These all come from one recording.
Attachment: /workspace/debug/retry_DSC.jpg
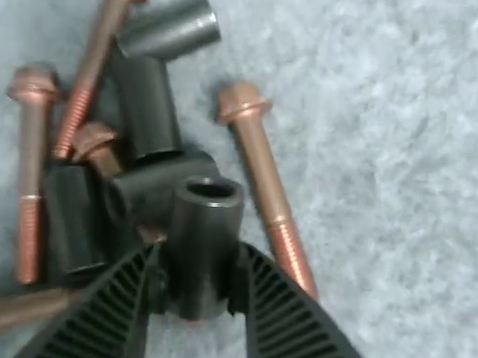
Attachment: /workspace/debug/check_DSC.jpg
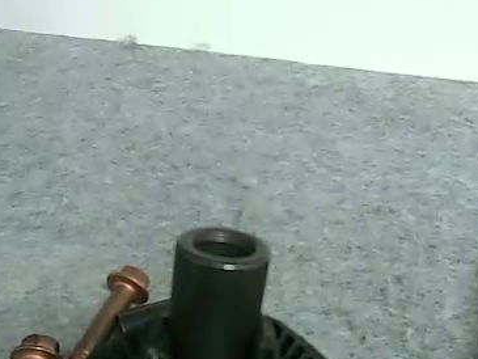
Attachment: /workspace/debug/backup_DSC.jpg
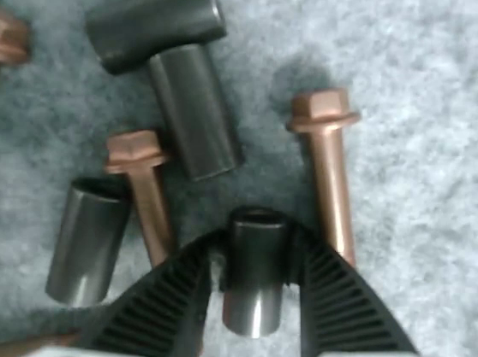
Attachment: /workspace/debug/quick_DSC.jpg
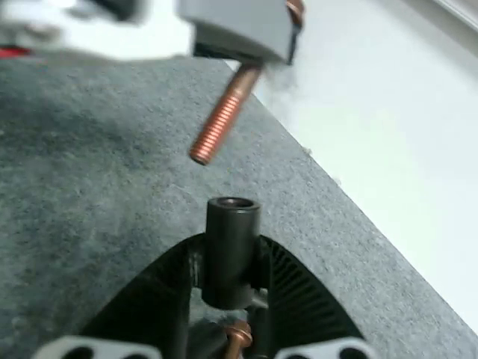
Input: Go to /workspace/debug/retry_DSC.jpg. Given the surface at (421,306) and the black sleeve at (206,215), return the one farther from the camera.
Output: The surface at (421,306)
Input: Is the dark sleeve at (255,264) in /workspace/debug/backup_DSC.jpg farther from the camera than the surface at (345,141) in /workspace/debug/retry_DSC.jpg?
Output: No
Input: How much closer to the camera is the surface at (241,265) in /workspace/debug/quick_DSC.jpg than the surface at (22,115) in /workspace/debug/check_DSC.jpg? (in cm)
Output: 28.7 cm
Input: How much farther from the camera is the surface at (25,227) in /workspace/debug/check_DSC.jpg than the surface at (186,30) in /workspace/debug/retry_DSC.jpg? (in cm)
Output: 16.0 cm
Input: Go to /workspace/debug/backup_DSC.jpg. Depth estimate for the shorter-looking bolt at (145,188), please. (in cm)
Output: 10.9 cm
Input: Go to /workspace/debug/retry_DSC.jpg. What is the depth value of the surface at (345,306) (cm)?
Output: 14.6 cm
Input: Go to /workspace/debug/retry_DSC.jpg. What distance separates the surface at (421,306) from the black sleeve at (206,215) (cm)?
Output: 7.9 cm
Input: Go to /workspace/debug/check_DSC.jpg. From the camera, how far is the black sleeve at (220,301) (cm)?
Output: 11.1 cm
